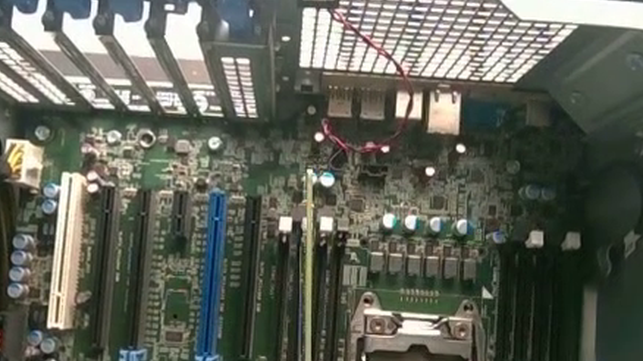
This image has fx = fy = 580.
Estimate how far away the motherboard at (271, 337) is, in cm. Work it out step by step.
True size: about 30.6 cm
Opposite edges: (29, 345), (578, 327)
Size in the image = sqrt((578 - 29)^2 + (345 - 327)^2) = 549 px
Distance = focal length * true size / size in the image = 580 * 30.6 / 549 = 32.3 cm
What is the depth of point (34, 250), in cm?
32.9
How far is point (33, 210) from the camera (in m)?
0.331
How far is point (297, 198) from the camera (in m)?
0.330
